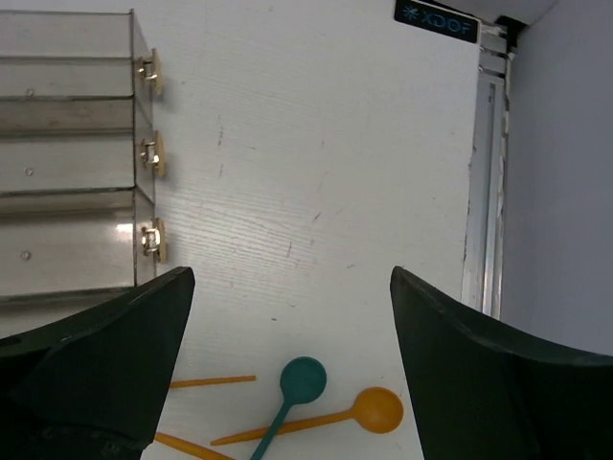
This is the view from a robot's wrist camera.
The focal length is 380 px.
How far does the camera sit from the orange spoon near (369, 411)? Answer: 0.349 meters
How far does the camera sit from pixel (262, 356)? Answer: 0.351 meters
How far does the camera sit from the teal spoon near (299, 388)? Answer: 0.341 meters
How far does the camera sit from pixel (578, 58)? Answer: 0.390 meters
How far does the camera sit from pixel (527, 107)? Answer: 0.452 meters
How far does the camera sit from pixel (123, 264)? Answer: 0.344 meters
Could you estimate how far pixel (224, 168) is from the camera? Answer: 0.376 meters
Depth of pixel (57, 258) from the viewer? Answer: 0.336 meters
